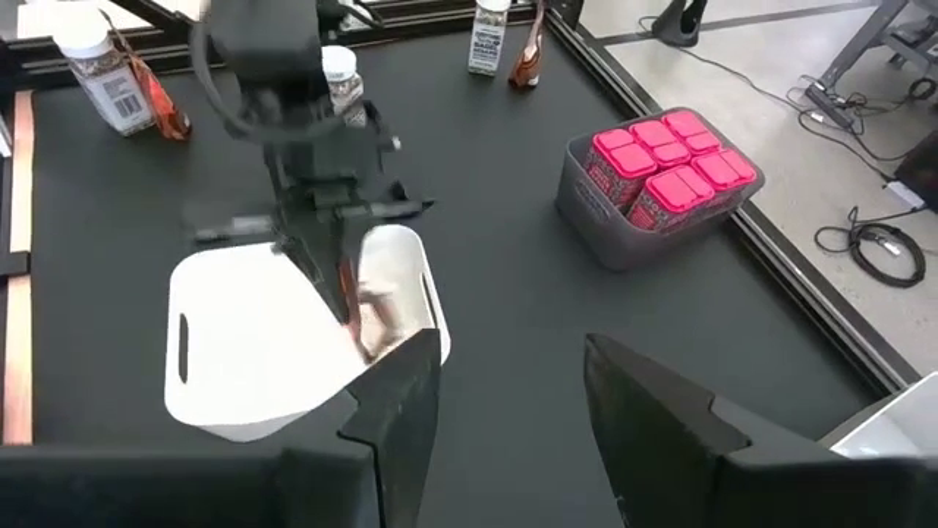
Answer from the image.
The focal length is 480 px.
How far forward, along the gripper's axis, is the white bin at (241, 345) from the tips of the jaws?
Approx. 25.9 centimetres.
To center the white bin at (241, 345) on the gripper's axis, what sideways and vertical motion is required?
You'd move 20.9 centimetres to the left and 15.0 centimetres down.
